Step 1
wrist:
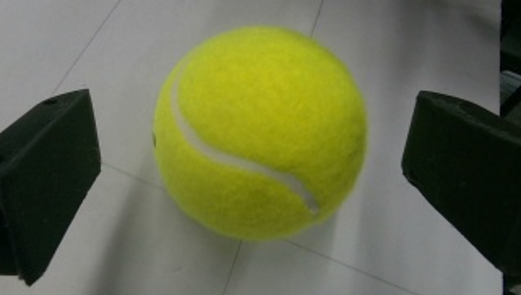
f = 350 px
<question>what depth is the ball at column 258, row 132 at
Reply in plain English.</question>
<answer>As far as I can tell, the ball at column 258, row 132 is 3.3 in from the camera.</answer>
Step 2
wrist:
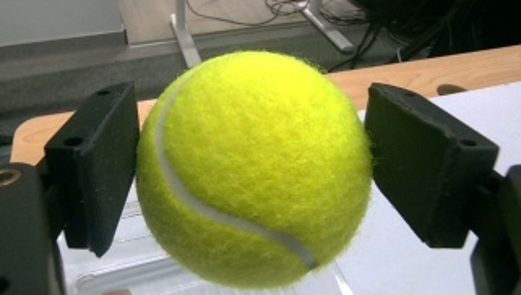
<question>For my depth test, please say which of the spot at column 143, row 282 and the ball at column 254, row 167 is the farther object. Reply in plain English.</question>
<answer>As for the spot at column 143, row 282 and the ball at column 254, row 167, the farther away is the spot at column 143, row 282.</answer>
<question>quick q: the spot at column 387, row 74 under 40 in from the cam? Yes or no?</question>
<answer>Yes</answer>
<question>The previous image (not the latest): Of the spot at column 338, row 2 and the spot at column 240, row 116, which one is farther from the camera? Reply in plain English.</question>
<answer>For the spot at column 240, row 116 versus the spot at column 338, row 2, the deeper object is the spot at column 338, row 2.</answer>
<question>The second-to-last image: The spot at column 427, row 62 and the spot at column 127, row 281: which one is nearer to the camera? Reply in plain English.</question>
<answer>Out of the spot at column 427, row 62 and the spot at column 127, row 281, closest to the camera is the spot at column 127, row 281.</answer>
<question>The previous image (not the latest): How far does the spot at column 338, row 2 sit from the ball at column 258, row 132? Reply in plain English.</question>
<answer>Straight-line distance, the ball at column 258, row 132 to the spot at column 338, row 2: 5.9 in.</answer>
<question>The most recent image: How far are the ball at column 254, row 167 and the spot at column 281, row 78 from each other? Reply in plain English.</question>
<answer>In the real scene, the ball at column 254, row 167 and the spot at column 281, row 78 are separated by 0.8 in, point to point.</answer>
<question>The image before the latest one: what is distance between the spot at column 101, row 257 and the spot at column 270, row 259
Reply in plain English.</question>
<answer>Measured in 3D, the distance from the spot at column 101, row 257 to the spot at column 270, row 259 is 2.4 in.</answer>
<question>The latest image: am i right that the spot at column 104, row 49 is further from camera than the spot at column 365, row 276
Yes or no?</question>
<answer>Yes</answer>
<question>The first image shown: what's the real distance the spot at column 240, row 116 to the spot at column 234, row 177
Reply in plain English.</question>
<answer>The distance from the spot at column 240, row 116 to the spot at column 234, row 177 is 0.6 in.</answer>
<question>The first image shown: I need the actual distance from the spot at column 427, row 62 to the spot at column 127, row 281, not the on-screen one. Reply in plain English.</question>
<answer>The distance of the spot at column 427, row 62 from the spot at column 127, row 281 is about 7.3 in.</answer>
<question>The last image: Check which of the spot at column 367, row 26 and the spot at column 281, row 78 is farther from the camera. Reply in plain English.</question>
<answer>When the spot at column 367, row 26 and the spot at column 281, row 78 are compared by camera distance, the farther is the spot at column 367, row 26.</answer>
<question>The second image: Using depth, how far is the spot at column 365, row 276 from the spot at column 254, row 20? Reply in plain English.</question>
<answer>A straight line from the spot at column 365, row 276 to the spot at column 254, row 20 would be 75.1 in long.</answer>
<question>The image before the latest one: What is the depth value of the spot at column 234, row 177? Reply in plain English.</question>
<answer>The spot at column 234, row 177 sits 3.4 in from the camera.</answer>
